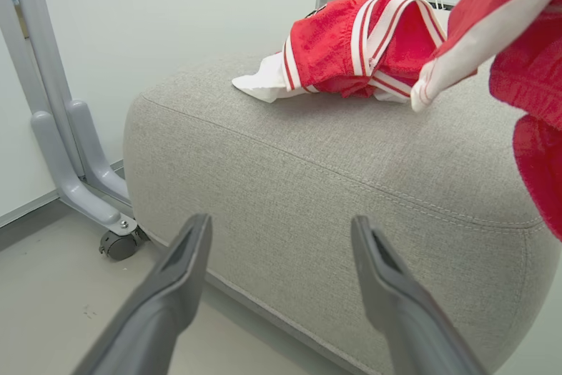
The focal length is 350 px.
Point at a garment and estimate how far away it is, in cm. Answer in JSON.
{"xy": [357, 49], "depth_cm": 34.2}
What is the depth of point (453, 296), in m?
0.304
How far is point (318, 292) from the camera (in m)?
0.379
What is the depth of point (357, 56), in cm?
34.3
